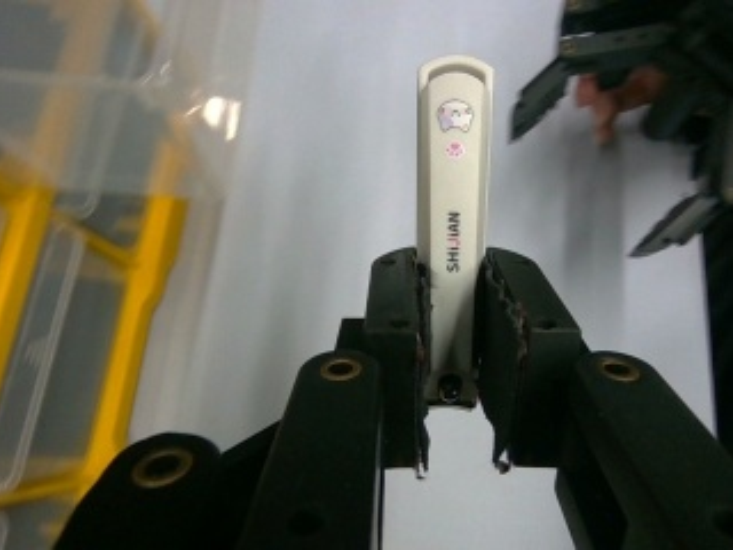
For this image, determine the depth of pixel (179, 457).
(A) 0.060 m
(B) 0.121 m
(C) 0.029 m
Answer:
(A)
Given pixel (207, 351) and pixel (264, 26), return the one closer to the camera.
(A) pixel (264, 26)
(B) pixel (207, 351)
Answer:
(B)
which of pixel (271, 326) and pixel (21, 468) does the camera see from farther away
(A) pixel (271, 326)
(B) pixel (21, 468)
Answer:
(A)
